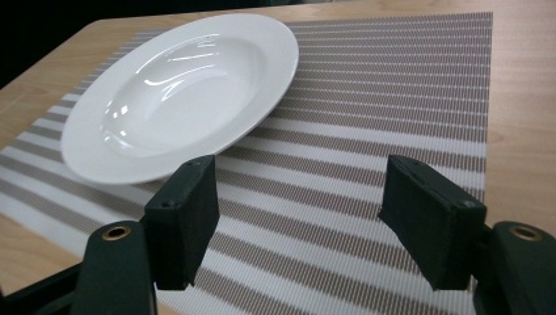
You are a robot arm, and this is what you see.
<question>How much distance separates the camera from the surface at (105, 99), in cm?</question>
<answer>26.9 centimetres.</answer>
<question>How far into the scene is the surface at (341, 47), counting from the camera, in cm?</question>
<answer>27.1 centimetres.</answer>
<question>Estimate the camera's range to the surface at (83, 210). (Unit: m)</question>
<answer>0.228 metres.</answer>
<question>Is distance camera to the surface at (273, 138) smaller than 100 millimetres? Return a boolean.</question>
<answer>False</answer>
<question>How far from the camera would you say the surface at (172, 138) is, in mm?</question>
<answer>253 millimetres.</answer>
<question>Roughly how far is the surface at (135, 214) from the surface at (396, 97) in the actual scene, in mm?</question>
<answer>212 millimetres.</answer>
